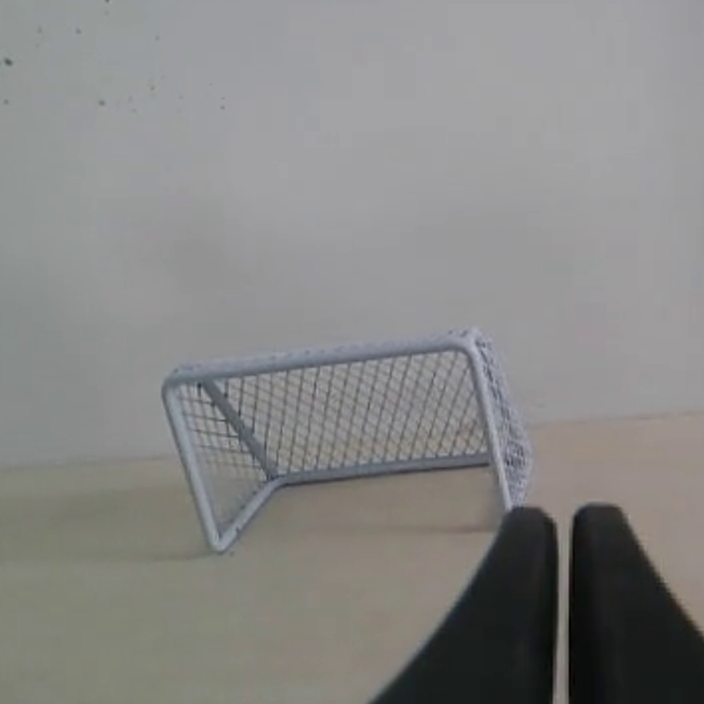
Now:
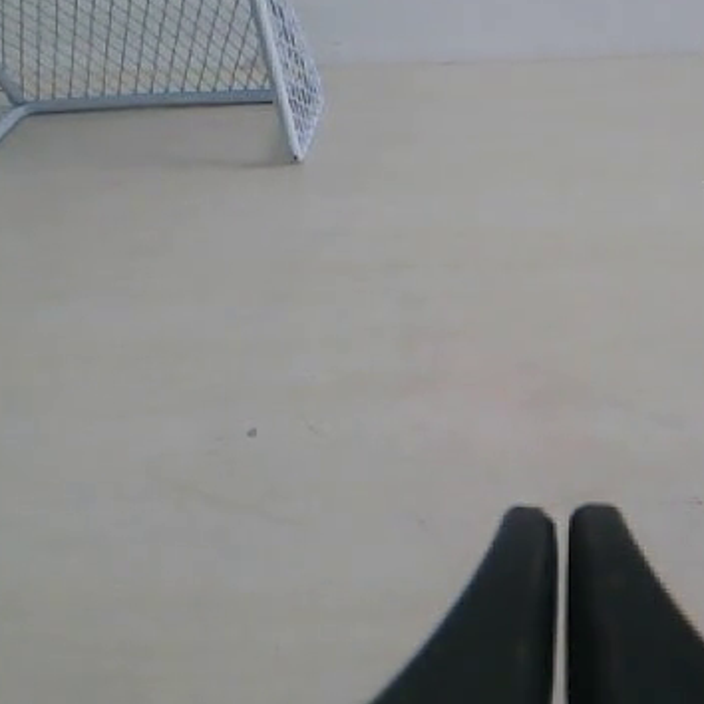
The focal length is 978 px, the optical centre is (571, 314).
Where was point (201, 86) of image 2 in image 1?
[426, 453]
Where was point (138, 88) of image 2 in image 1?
[373, 458]
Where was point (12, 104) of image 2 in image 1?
[268, 478]
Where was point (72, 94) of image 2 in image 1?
[318, 466]
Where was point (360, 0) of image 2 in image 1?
[564, 371]
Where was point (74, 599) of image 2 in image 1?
out of view
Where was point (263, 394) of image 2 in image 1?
out of view
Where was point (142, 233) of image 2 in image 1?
[374, 601]
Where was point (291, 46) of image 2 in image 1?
[506, 420]
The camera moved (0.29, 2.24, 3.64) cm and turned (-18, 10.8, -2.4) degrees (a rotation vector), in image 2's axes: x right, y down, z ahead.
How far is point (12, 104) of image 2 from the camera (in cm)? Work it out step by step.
Match in image 1: (268, 478)
Lens distortion: too large to triangulate
Depth by eye ≈ 64.1 cm
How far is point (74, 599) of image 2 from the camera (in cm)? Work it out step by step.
Match in image 1: out of view, so can't triangulate
Depth by eye ≈ 32.6 cm
